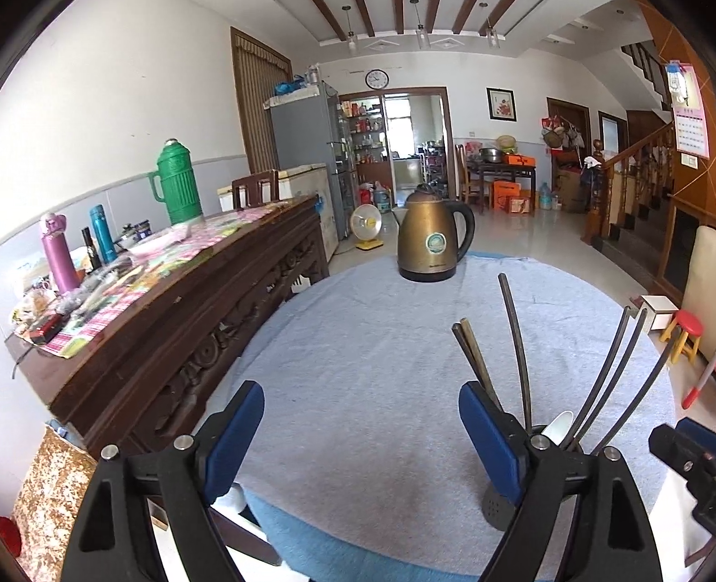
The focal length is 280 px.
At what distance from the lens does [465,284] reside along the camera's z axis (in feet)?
2.13

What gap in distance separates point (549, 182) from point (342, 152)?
11.720 ft

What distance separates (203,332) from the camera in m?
0.42

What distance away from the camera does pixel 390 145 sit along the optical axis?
169.66 inches

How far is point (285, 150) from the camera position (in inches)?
107.55

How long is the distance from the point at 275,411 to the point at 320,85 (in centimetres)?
307.4

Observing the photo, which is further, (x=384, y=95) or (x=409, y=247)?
(x=384, y=95)

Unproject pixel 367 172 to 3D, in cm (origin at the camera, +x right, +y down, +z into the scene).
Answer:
(15.7, -195.8, 437.4)

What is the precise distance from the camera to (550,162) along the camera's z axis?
3677mm

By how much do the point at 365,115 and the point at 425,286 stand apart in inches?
174.16

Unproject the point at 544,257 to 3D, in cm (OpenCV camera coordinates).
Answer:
(171.3, -33.1, 218.1)

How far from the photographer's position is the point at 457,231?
0.74m

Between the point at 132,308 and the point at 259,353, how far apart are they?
26.7cm

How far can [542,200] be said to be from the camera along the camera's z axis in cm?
380.1

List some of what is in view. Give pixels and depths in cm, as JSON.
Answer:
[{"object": "bronze electric kettle", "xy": [431, 240], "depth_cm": 64.2}, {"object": "white spoon", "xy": [559, 423], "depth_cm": 17.3}, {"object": "dark utensil holder", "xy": [499, 507], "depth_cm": 18.0}]

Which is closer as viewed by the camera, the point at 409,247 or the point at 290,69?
the point at 409,247

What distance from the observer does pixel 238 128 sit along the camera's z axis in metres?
2.07
